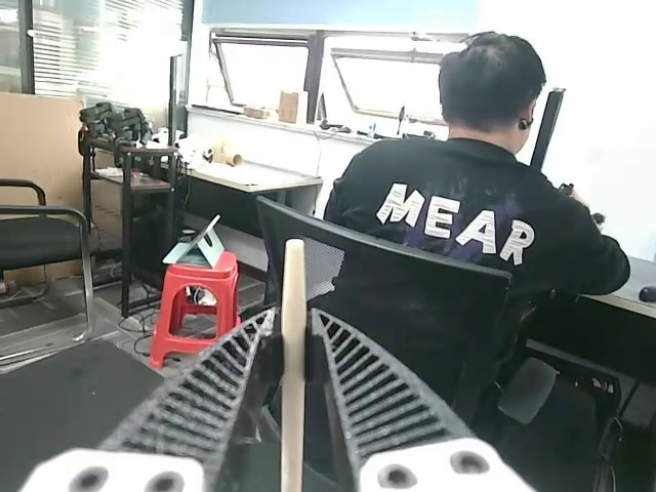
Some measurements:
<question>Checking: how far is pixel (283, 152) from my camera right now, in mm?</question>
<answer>The camera is separated from pixel (283, 152) by 2466 millimetres.</answer>
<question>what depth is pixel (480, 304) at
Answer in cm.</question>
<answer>Pixel (480, 304) sits 64.5 centimetres from the camera.</answer>
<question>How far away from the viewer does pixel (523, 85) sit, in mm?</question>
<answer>Measured from the camera, pixel (523, 85) is 771 millimetres away.</answer>
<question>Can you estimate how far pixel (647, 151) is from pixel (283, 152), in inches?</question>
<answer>Measured point to point, pixel (283, 152) and pixel (647, 151) are 62.8 inches apart.</answer>
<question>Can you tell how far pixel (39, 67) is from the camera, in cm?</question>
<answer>Pixel (39, 67) sits 216.2 centimetres from the camera.</answer>
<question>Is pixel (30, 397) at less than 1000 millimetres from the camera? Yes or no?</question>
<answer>yes</answer>
